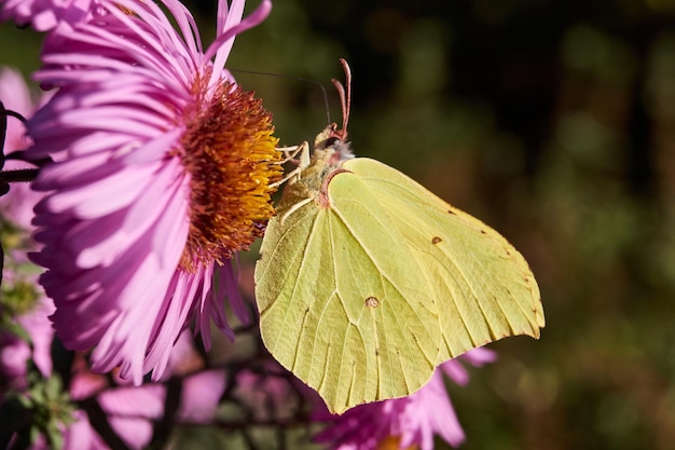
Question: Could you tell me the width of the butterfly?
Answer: 3.1 cm wide.

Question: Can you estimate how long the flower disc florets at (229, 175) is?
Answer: close to 1.7 cm

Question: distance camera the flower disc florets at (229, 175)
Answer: Somewhere near 12.5 cm.

